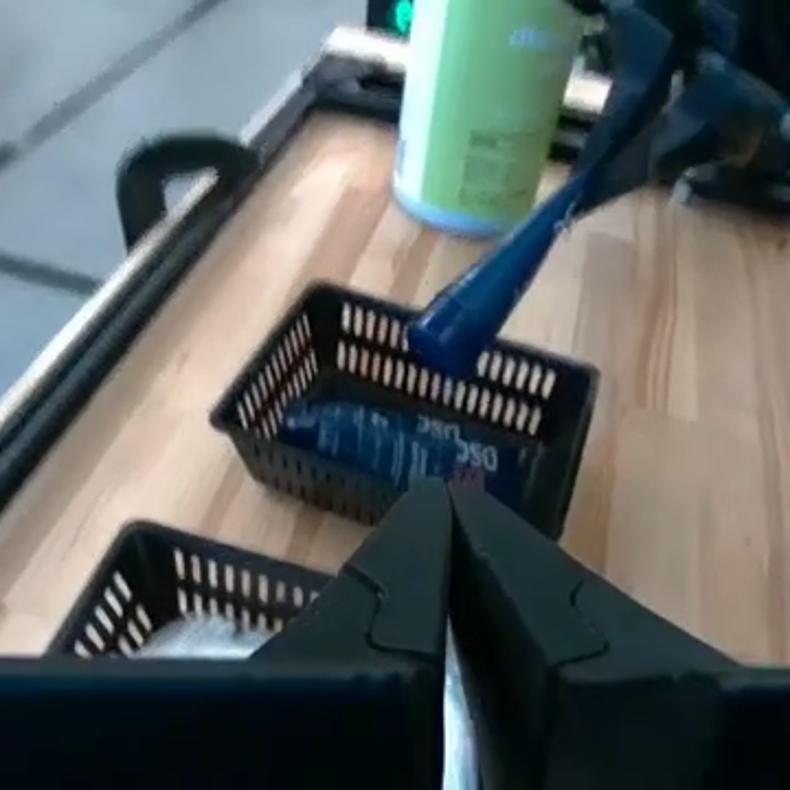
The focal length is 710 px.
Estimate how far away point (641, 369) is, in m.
0.427
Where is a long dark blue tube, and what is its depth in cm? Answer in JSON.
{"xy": [464, 319], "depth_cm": 26.5}
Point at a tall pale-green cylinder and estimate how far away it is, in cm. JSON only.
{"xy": [492, 44], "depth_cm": 41.1}
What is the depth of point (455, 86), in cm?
43.5
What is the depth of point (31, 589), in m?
0.304
